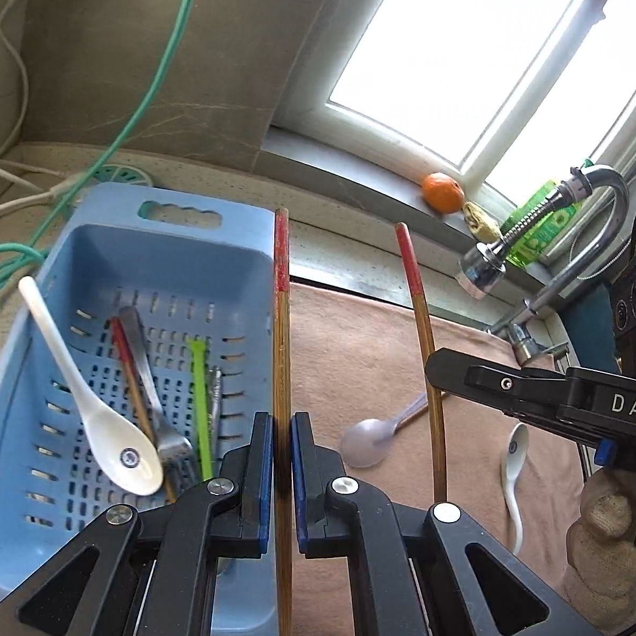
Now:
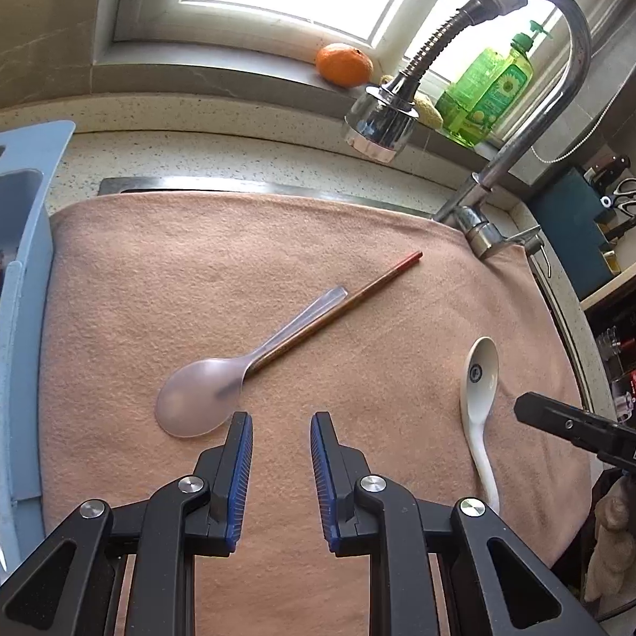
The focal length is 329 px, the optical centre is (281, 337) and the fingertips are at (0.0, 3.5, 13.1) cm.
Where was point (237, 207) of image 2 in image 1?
[379, 314]
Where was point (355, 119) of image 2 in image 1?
[466, 265]
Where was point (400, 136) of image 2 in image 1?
[491, 282]
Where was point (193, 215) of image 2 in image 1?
[354, 315]
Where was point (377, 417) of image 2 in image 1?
[455, 467]
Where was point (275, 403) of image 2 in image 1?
[405, 452]
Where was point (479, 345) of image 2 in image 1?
[517, 429]
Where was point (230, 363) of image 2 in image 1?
[384, 423]
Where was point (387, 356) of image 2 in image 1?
[462, 430]
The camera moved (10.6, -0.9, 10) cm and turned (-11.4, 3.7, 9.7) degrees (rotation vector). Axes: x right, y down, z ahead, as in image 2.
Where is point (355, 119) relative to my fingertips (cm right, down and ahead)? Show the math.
Same point in image 1: (466, 265)
Lens distortion: too large to triangulate
Depth by eye ≈ 19.3 cm
Right of the camera ≈ 5.3 cm
Down from the camera ≈ -15.5 cm
Offset = (right, down, depth) − fingertips = (5.3, -15.5, 19.3) − (0.0, 3.5, 13.1) = (5.3, -19.0, 6.2) cm
Would the fingertips close on that exact spot? no
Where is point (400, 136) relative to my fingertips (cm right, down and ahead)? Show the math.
Same point in image 1: (491, 282)
Lens distortion: too large to triangulate
Depth by eye ≈ 19.2 cm
Right of the camera ≈ 8.5 cm
Down from the camera ≈ -14.3 cm
Offset = (right, down, depth) − fingertips = (8.5, -14.3, 19.2) − (0.0, 3.5, 13.1) = (8.5, -17.8, 6.1) cm
Would the fingertips close on that exact spot? no
